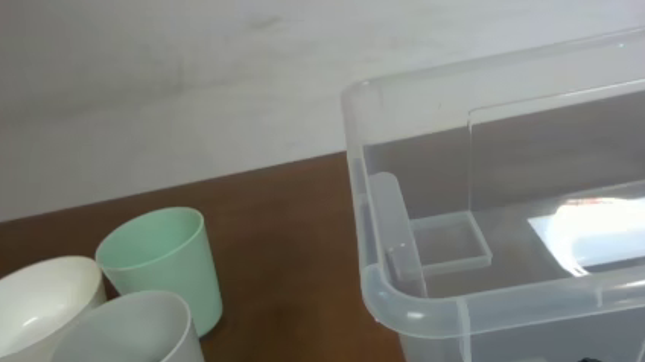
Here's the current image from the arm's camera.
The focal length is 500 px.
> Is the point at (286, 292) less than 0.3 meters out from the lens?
no
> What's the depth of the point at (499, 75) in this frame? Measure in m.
0.376 meters
